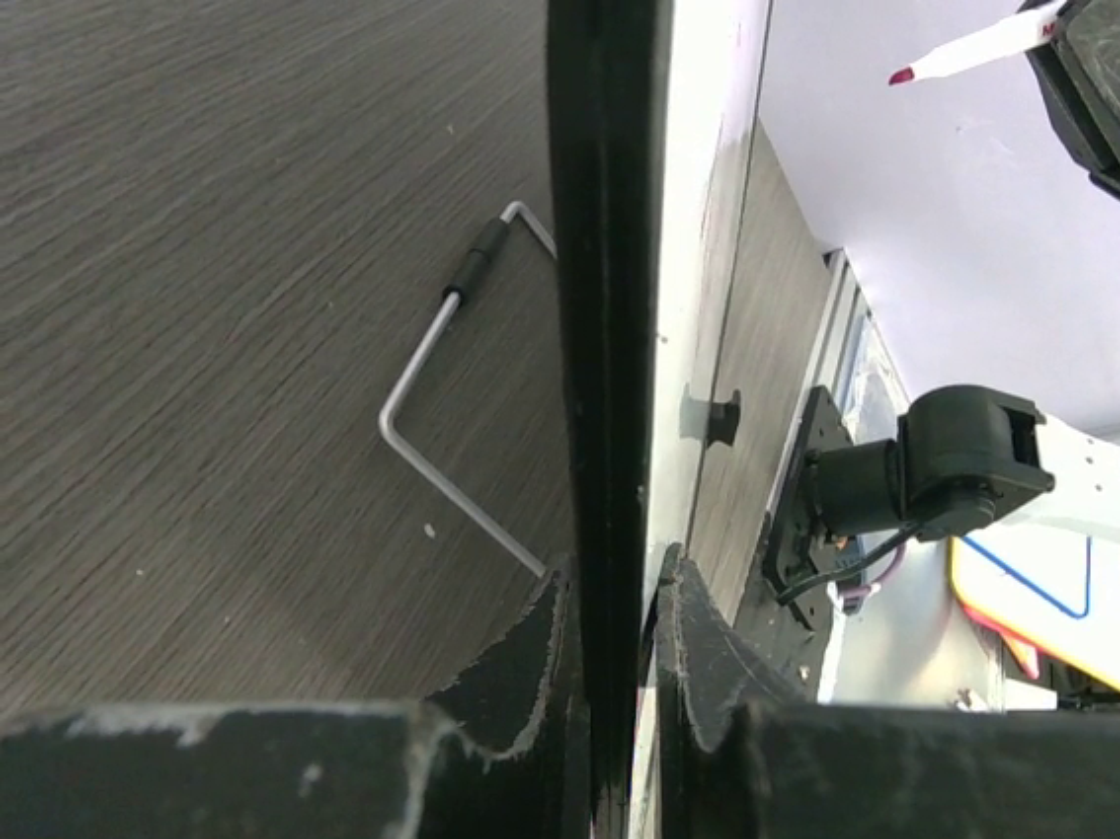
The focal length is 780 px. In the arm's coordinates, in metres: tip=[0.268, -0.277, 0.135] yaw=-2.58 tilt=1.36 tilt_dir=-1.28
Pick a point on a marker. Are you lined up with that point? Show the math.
Marker: pixel (1024, 30)
Spot straight below the gripper: (278, 635)
Offset right in the image: about 0.081 m
Offset up in the image: about 0.159 m
Image right, in the arm's axes = (cos(yaw), sin(yaw)) = (cos(-2.58), sin(-2.58)) = (-0.846, -0.533)
Image up, in the arm's axes = (-sin(yaw), cos(yaw)) = (0.533, -0.846)
Move = offset right * image right + offset up * image up = 0.081 * (-0.846, -0.533) + 0.159 * (0.533, -0.846) = (0.016, -0.178) m
New position = tip + move = (0.268, -0.277) + (0.016, -0.178) = (0.284, -0.455) m
Distance to move = sqrt(0.016^2 + (-0.178)^2) = 0.179 m
Lined up (within 0.02 m)? 0.179 >= 0.02, so no
